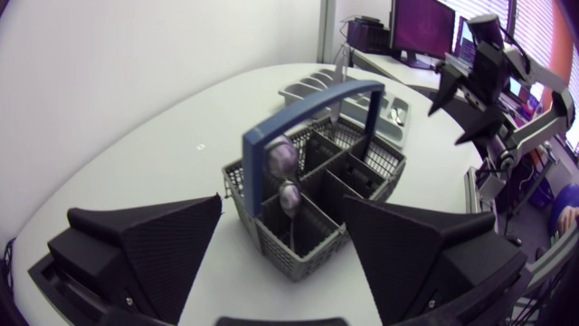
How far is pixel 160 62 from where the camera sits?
0.534m

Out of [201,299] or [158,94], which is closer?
[201,299]

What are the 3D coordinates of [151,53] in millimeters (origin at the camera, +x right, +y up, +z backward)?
(-400, 289, -493)

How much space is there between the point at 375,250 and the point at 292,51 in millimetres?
1212

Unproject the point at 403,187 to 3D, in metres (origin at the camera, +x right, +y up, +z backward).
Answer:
(0.254, -0.083, -0.365)

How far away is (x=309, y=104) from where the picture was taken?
0.170 meters

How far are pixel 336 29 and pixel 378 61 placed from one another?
0.567 meters

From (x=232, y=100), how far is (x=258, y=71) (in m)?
0.287

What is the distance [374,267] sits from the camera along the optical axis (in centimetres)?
6.7

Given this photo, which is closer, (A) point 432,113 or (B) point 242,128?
(A) point 432,113

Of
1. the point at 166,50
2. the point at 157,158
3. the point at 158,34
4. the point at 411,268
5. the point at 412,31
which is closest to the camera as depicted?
the point at 411,268

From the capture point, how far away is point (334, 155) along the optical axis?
298 millimetres

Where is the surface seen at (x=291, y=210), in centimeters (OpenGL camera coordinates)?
(1.2, -6.9, -21.9)

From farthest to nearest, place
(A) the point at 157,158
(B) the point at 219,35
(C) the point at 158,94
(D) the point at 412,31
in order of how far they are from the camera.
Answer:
(D) the point at 412,31 → (B) the point at 219,35 → (C) the point at 158,94 → (A) the point at 157,158

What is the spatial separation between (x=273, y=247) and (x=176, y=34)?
0.669 metres

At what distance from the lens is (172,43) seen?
537mm

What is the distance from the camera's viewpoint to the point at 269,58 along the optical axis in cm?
97.4

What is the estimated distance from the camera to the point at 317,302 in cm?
21.7

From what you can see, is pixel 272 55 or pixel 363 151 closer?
pixel 363 151

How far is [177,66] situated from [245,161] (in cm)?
61.1

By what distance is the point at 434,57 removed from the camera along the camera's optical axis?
3.514ft

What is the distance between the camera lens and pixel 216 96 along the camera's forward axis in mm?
662

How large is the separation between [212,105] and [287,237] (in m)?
0.479
